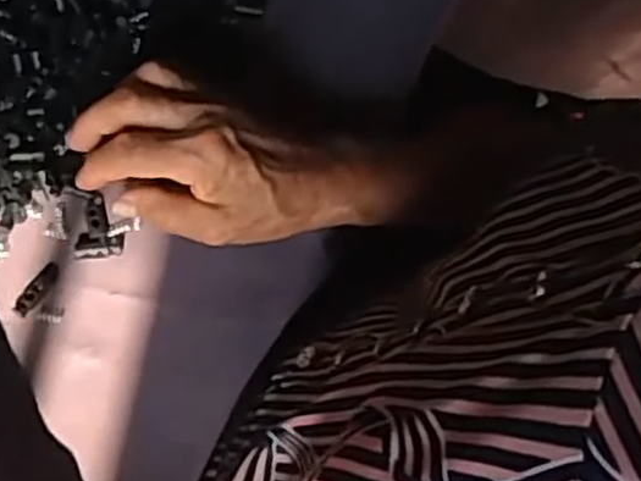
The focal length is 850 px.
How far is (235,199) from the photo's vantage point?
420mm

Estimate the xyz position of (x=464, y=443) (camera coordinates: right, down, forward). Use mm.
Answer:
(35, 54, 250)

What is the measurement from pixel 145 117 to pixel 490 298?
0.641 ft

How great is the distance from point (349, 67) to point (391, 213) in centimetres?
12.7

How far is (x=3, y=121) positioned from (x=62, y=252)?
0.08m

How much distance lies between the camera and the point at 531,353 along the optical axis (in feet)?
0.84

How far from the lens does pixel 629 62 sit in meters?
0.83

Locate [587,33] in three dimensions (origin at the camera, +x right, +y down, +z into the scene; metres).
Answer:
(0.219, -0.182, 0.805)

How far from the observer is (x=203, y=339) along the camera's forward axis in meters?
0.45

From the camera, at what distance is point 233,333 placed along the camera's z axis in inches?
17.78

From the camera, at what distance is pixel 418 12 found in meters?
0.57

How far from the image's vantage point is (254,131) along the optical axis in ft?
1.39

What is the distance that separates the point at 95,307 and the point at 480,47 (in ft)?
1.67

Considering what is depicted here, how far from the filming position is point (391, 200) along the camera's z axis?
0.45m

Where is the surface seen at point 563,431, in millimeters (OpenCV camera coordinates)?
(54, 45, 229)

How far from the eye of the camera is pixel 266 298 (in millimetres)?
462
